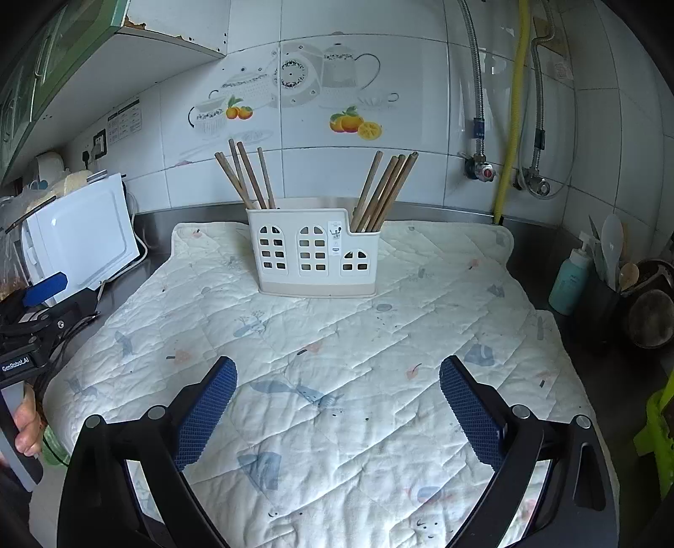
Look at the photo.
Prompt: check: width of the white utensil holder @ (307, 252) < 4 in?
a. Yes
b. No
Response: b

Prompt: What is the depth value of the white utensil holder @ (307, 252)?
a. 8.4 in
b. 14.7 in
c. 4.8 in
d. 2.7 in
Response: b

